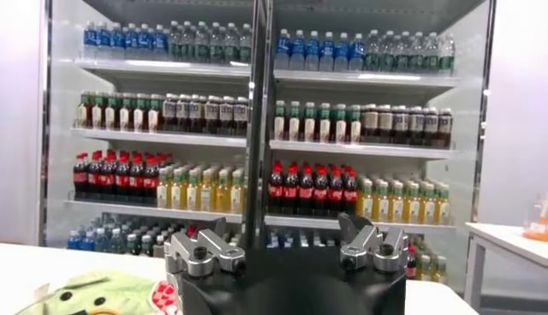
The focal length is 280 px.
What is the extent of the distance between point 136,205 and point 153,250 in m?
0.23

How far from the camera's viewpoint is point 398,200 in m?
1.32

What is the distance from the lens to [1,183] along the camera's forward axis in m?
2.07

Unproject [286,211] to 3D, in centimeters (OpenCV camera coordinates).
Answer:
(4.4, 24.2, 135.9)

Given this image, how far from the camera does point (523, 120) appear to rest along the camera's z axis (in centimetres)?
187.4

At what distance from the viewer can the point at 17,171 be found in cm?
206.1

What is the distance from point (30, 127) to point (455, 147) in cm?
274.2

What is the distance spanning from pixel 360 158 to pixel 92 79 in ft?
5.14

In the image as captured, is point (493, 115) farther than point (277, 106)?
Yes

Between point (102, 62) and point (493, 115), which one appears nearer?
point (102, 62)

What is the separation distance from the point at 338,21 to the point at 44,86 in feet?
4.76

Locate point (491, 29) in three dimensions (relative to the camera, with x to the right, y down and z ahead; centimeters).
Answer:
(91.3, -56.1, 120.1)

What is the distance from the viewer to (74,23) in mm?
1453

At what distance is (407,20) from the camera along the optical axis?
1471 mm

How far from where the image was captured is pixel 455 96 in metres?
1.37

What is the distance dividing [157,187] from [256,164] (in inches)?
20.76

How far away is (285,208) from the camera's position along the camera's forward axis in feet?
4.47

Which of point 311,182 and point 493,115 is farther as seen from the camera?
point 493,115

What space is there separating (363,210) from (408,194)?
226mm

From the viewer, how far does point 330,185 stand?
1.36 m

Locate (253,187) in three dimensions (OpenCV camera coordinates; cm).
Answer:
(-10.7, 11.9, 126.1)
